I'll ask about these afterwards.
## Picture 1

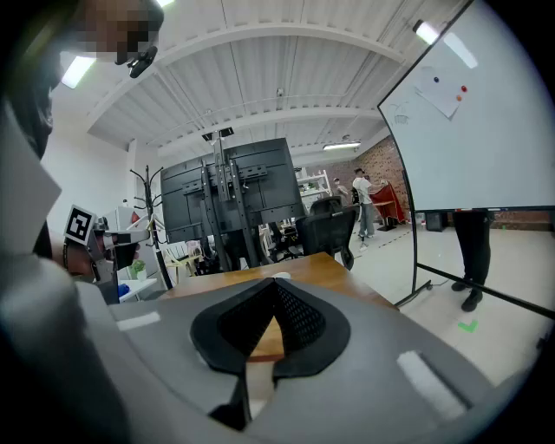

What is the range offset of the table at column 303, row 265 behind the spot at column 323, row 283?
around 21 centimeters
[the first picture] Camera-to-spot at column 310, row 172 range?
around 354 centimeters
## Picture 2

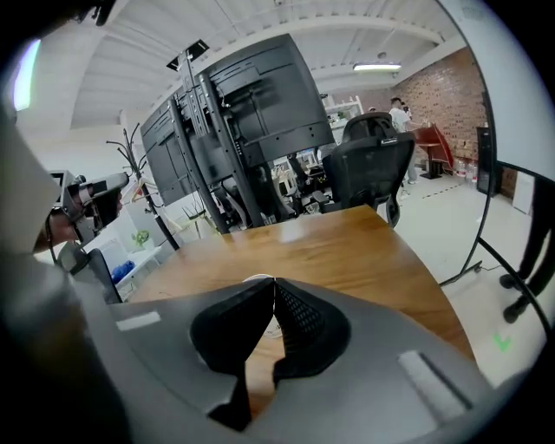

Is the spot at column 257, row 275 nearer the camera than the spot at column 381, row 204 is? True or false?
true
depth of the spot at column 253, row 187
around 109 centimeters
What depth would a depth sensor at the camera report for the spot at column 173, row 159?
around 64 centimeters
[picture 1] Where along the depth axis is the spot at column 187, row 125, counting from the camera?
around 180 centimeters
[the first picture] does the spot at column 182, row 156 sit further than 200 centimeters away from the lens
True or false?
true
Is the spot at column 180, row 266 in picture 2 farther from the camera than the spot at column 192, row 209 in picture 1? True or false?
false
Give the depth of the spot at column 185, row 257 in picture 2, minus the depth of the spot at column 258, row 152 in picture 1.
-46 centimeters
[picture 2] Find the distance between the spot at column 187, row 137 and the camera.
around 49 centimeters
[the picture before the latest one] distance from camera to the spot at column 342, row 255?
around 106 centimeters
